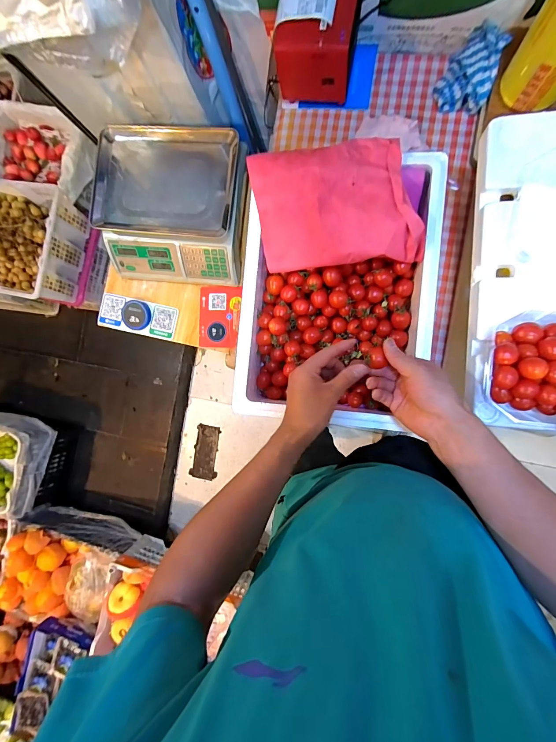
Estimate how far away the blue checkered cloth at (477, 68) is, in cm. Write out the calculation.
Opposite edges: (492, 23), (445, 113)
Physical span ≈ 17.8 cm
Apparent span = √((492 - 445)² + (113 - 23)²) = 102 px
Focal length ≈ 320 px
Depth = focal length · physical span / apparent span = 320 · 17.8 / 102 = 55.8 cm
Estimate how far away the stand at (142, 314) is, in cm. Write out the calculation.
Opposite edges: (99, 308), (176, 325)
Physical span ≈ 21.4 cm
Apparent span = √((176 - 99)² + (325 - 308)²) = 79 px
Depth = focal length · physical span / apparent span = 320 · 21.4 / 79 = 86.7 cm
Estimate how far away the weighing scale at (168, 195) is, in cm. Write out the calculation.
Opposite edges: (168, 125), (168, 281)
Physical span ≈ 37.5 cm
Apparent span = 281 - 125 = 156 px
Depth = focal length · physical span / apparent span = 320 · 37.5 / 156 = 76.9 cm
